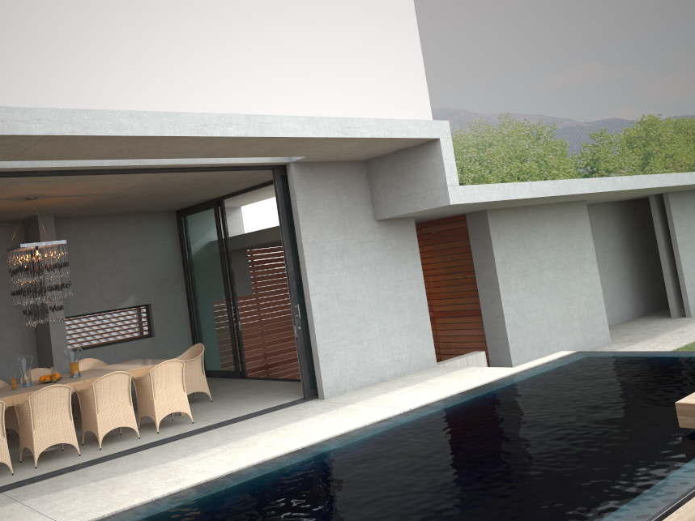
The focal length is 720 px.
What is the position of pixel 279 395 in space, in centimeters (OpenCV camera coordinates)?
(-100, 194, 1057)

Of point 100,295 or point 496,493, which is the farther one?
point 100,295

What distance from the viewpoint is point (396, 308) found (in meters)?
10.9

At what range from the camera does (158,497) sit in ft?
21.0

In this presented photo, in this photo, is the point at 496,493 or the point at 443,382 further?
the point at 443,382

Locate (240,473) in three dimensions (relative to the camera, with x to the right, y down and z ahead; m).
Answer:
(-1.00, 1.96, 6.79)

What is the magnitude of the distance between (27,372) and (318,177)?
32.6 metres

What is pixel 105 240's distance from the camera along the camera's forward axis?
1298 cm

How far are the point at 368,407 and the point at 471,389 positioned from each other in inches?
52.5

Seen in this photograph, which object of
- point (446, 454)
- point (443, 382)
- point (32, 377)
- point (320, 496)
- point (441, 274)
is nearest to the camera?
point (320, 496)

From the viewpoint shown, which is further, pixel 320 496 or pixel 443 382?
pixel 443 382

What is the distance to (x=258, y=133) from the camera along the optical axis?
303 inches

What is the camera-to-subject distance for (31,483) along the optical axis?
24.5ft

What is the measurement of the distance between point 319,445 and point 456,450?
5.02ft

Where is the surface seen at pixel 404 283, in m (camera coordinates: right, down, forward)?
(0.87, 0.35, 11.09)

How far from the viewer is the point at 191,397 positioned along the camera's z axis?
1150 centimetres

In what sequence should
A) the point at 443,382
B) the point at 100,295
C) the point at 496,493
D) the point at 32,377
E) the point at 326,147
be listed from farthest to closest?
the point at 100,295
the point at 32,377
the point at 443,382
the point at 326,147
the point at 496,493

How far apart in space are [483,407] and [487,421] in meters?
0.68

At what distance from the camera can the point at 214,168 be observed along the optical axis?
9260 millimetres

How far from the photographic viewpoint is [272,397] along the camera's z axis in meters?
10.4

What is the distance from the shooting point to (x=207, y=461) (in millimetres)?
7388

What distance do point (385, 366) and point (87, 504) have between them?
5114 mm

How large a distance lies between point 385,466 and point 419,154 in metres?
4.92
